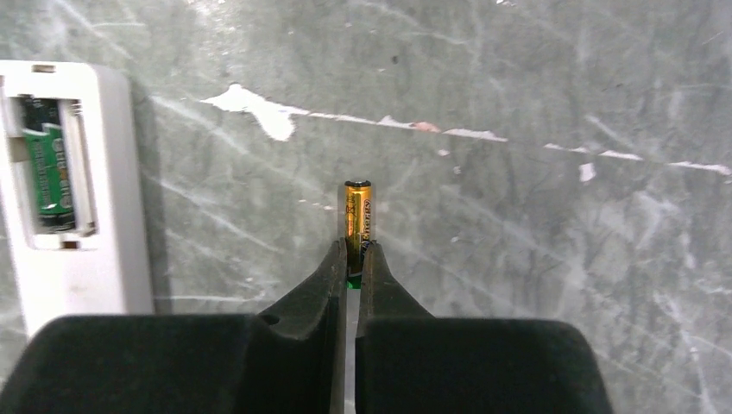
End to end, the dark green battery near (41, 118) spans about 4.4 centimeters.
